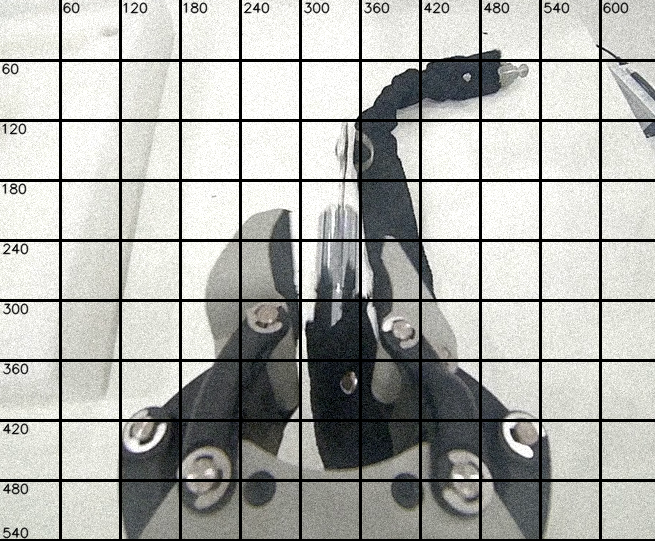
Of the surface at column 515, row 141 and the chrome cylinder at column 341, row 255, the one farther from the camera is the surface at column 515, row 141.
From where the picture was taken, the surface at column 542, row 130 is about 256 mm away.
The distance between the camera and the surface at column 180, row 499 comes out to 57 mm.
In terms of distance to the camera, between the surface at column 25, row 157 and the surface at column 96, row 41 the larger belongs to the surface at column 96, row 41.
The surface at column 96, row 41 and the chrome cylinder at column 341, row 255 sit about 265 mm from each other.
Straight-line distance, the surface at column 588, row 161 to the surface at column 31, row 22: 443 mm.
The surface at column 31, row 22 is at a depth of 244 mm.
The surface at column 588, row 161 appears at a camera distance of 245 mm.
